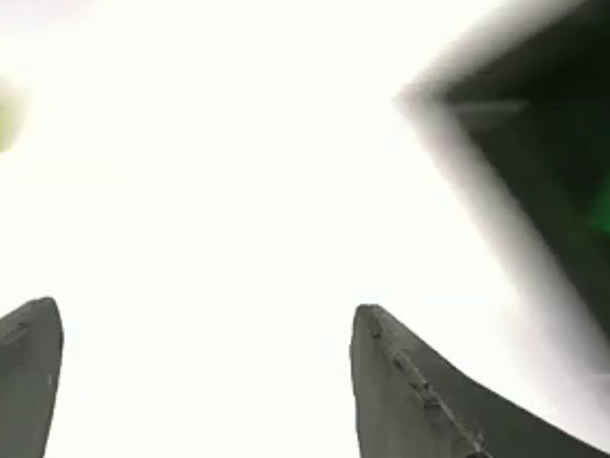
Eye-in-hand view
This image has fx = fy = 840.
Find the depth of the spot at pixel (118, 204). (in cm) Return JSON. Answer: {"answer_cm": 30.6}
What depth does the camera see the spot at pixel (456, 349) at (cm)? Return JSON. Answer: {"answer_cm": 29.0}
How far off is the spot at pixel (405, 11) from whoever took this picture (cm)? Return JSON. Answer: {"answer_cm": 26.8}
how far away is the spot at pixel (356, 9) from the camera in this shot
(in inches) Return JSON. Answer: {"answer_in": 10.7}
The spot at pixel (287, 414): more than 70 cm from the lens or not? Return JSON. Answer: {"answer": false}
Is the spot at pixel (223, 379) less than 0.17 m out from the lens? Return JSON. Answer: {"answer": false}
